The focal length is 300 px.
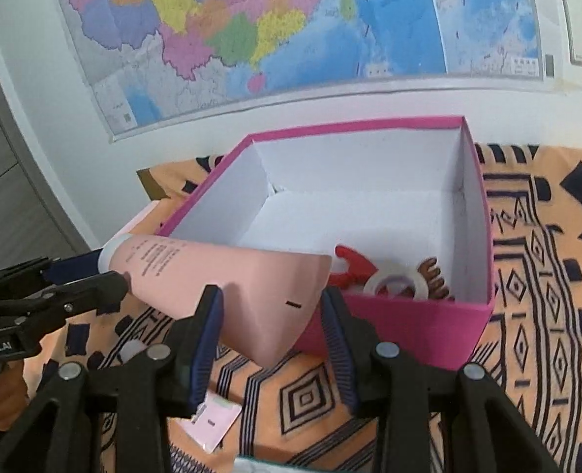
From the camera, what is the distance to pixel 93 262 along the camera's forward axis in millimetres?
194

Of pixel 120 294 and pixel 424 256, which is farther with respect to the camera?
pixel 424 256

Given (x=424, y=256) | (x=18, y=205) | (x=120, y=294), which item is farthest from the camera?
(x=18, y=205)

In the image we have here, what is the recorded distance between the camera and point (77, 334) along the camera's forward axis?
1.133 feet

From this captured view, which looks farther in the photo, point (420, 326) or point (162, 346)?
point (420, 326)

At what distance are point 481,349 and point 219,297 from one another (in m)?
0.224

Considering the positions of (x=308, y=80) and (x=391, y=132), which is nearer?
(x=391, y=132)

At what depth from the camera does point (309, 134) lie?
14.75 inches

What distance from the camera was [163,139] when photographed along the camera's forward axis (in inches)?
23.58

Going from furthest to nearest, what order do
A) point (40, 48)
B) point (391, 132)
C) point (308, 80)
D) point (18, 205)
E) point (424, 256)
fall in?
point (18, 205)
point (40, 48)
point (308, 80)
point (391, 132)
point (424, 256)

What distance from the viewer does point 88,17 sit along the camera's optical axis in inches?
16.86

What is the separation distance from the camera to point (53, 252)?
113.5 centimetres

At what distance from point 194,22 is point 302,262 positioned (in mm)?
458

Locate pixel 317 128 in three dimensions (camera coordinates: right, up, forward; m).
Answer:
(0.034, 0.136, 0.364)

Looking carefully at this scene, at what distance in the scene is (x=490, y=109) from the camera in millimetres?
294

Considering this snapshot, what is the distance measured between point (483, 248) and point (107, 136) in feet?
2.826

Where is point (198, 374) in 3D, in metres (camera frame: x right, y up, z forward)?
(-0.024, -0.038, 0.073)

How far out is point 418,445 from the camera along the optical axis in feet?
0.156

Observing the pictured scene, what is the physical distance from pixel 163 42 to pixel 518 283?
0.626m

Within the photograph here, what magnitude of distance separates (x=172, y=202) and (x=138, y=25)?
1.212 feet

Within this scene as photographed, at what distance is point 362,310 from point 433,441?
0.123 meters

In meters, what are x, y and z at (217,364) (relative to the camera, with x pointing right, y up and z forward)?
(-0.070, -0.127, 0.275)

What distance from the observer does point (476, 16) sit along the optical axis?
8.87 inches
